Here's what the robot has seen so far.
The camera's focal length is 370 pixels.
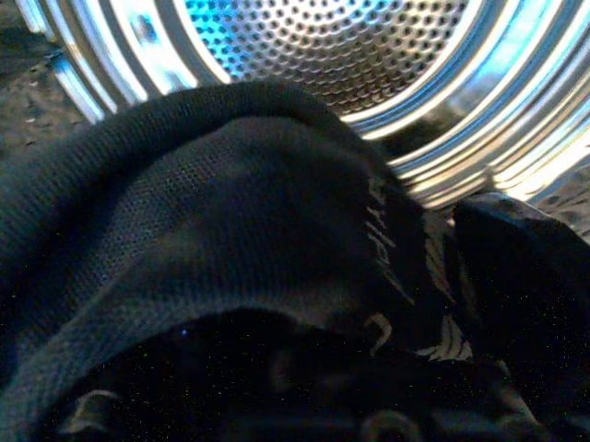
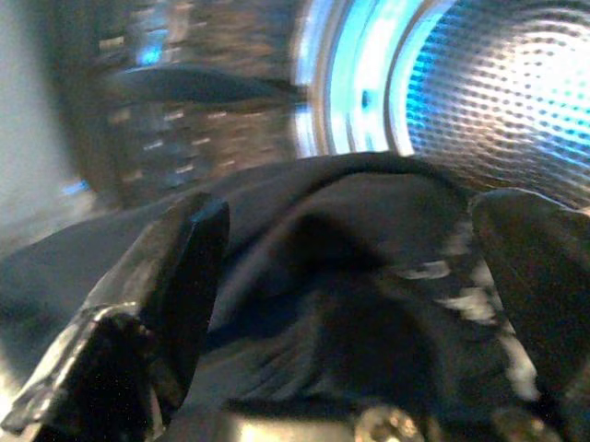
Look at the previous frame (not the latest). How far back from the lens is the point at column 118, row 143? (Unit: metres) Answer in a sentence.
I'd estimate 0.060 m.
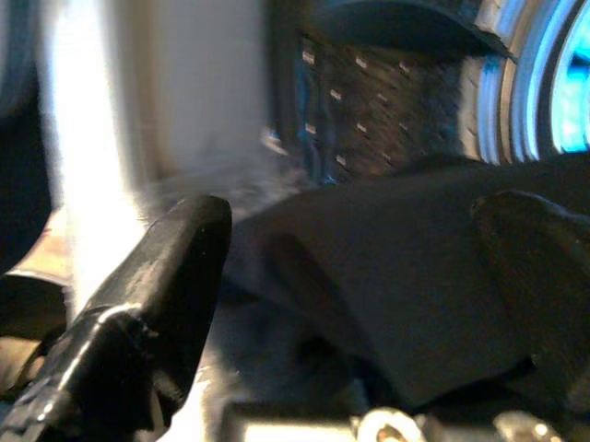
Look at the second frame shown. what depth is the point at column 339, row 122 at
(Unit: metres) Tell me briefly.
Looks like 0.520 m.
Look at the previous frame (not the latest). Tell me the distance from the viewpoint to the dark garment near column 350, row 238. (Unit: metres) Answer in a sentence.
It's 0.125 m away.
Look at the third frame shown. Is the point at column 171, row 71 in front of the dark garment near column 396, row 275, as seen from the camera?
no
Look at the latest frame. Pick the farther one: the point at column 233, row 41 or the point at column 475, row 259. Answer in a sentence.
The point at column 233, row 41 is further.
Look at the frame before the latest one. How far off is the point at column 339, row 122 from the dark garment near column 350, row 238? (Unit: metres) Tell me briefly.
Roughly 0.420 m.
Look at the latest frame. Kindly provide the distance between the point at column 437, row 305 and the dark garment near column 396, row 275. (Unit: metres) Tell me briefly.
About 0.013 m apart.
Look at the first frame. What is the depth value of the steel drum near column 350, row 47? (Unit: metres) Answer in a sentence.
It's roughly 0.401 m from the lens.
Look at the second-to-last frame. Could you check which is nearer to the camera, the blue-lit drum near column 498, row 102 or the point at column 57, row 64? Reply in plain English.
The point at column 57, row 64, by the look of it.
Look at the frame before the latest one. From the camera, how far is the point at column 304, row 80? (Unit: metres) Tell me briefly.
0.501 m, roughly.
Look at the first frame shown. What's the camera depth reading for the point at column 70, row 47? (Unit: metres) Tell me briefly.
About 0.398 m from the camera.
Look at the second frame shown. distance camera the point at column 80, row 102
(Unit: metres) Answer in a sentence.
The depth is 0.286 m.
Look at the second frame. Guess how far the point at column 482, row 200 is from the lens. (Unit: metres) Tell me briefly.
Roughly 0.085 m.
